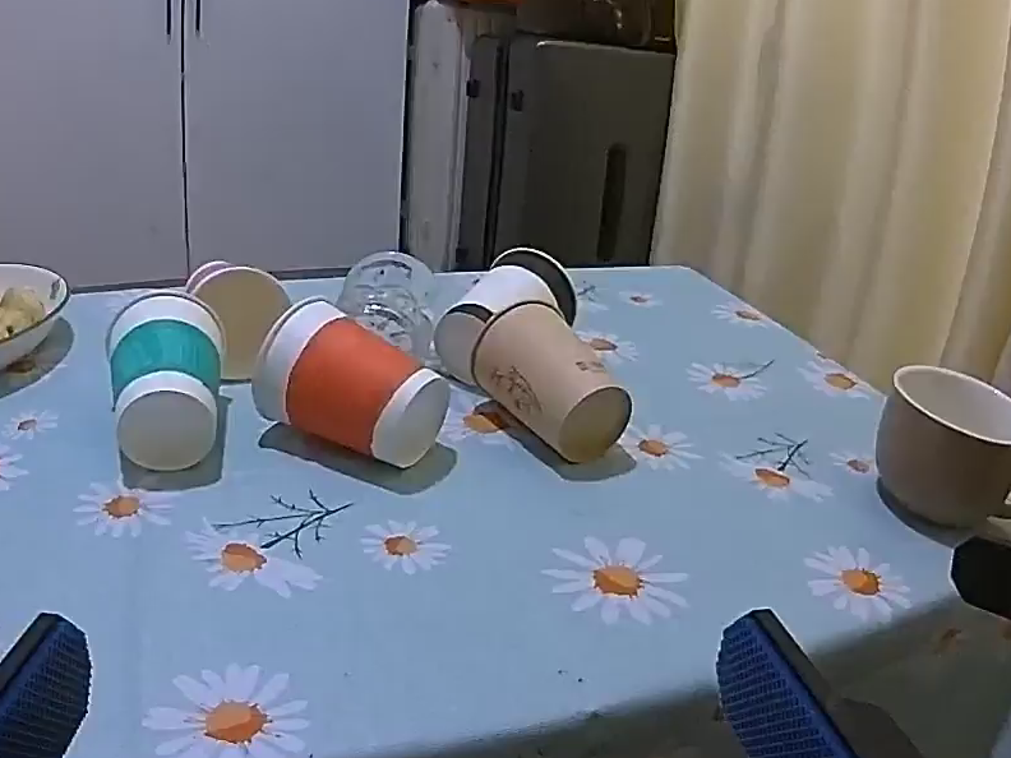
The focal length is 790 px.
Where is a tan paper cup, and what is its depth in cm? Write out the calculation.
Position in the image: (553, 380)
Endpoints: (493, 317), (604, 450)
Apparent span = √((604 − 493)² + (450 − 317)²) = 173 px
True span ≈ 10.4 cm
Distance = focal length × true span / apparent span = 790 × 10.4 / 173 = 47.5 cm
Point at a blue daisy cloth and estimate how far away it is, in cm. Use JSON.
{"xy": [405, 609], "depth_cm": 33.2}
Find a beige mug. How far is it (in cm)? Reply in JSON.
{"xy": [958, 443], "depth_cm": 35.5}
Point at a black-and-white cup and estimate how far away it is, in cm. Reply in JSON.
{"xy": [515, 294], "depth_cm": 52.2}
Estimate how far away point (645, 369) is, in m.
0.564
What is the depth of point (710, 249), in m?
1.405
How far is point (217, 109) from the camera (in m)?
1.607
